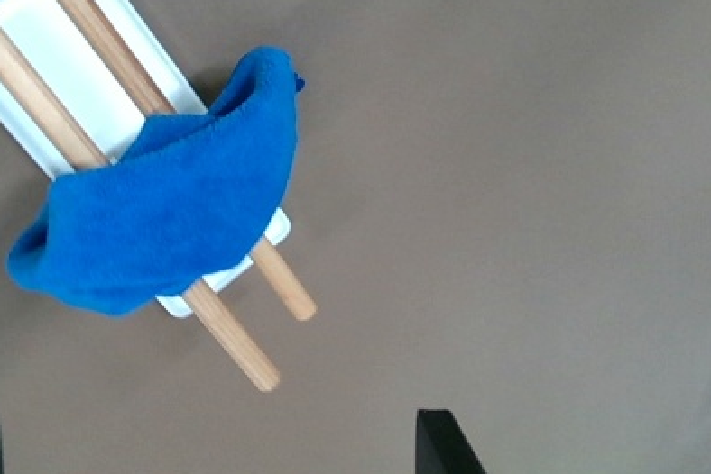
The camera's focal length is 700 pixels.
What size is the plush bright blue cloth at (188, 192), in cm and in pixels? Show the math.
Actual span ≈ 15.1 cm
Opposite edges: (39, 289), (295, 124)
Apparent span = √((295 - 39)² + (289 - 124)²) = 305 px
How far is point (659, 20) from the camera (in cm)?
57.0
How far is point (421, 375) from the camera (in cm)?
57.8
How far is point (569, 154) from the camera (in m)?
0.573
